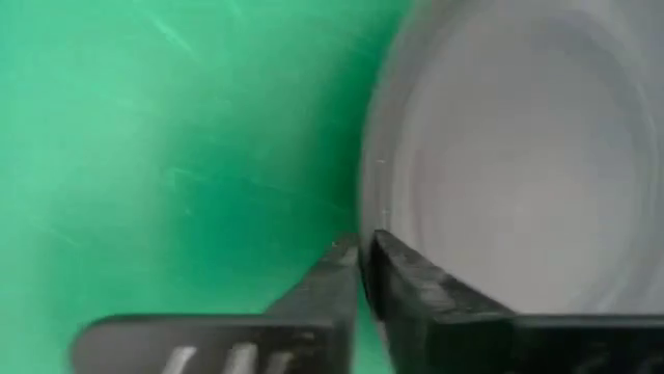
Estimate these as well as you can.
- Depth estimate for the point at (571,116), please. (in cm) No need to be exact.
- 14 cm
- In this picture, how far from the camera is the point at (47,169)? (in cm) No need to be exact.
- 10 cm
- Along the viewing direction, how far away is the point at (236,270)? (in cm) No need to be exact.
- 12 cm
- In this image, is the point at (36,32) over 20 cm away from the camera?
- nope
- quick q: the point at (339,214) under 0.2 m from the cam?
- yep
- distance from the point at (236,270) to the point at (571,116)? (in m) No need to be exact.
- 0.15 m
